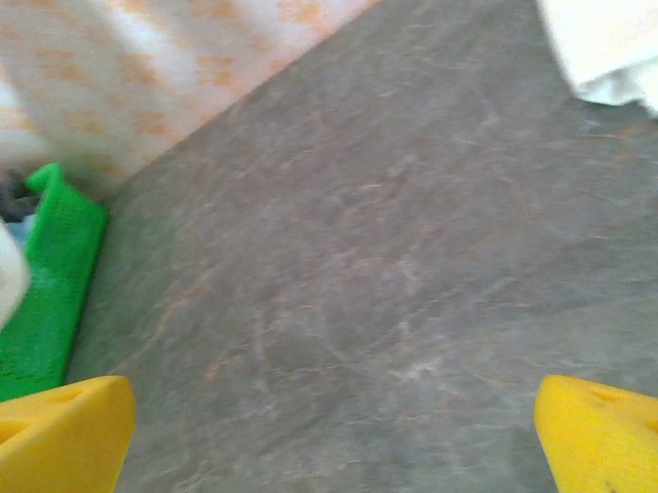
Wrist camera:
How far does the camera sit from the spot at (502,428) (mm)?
212 millimeters
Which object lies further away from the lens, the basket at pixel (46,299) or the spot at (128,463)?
The basket at pixel (46,299)
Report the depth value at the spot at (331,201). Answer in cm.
34.9 centimeters
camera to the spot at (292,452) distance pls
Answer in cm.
28.3 centimeters
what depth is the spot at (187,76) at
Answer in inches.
19.8 inches
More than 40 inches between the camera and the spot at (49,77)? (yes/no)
No
